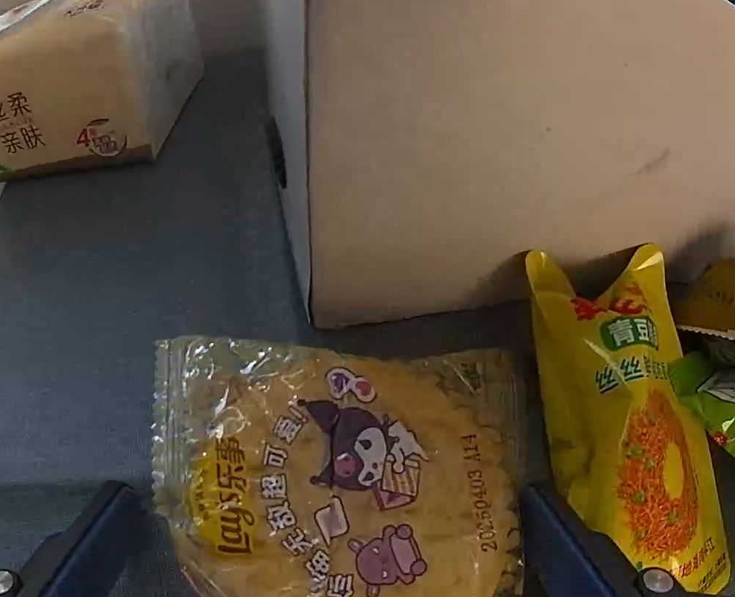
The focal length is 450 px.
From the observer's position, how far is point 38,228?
0.523ft

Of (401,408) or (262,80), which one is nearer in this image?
(401,408)

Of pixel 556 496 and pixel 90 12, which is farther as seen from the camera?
pixel 90 12

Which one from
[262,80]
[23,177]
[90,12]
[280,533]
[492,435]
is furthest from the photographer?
[262,80]

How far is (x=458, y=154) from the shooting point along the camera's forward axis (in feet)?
0.307

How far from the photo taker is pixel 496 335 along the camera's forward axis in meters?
0.144

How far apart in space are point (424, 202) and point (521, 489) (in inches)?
3.07

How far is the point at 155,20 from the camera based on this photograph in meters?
0.159

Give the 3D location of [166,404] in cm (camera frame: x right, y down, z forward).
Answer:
(-5.1, 2.6, 10.5)

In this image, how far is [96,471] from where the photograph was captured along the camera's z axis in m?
0.106

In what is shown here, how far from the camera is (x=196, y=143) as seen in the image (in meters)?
0.195

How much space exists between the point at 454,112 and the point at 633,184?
64 mm

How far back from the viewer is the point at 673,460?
0.099 meters

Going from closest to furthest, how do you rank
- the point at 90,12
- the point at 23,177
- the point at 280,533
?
the point at 280,533 → the point at 90,12 → the point at 23,177

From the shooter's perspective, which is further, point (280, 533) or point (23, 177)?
point (23, 177)

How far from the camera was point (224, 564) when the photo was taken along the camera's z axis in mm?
81

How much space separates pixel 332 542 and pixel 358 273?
0.068 meters

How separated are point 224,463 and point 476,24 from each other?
103 mm

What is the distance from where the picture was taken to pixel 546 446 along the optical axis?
0.404 feet

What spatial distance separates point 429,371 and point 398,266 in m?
0.029

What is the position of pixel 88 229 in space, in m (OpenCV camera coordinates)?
(-0.113, -0.032, 0.159)

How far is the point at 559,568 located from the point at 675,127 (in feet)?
0.372

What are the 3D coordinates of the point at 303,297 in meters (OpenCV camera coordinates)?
(-0.021, 0.000, 0.146)
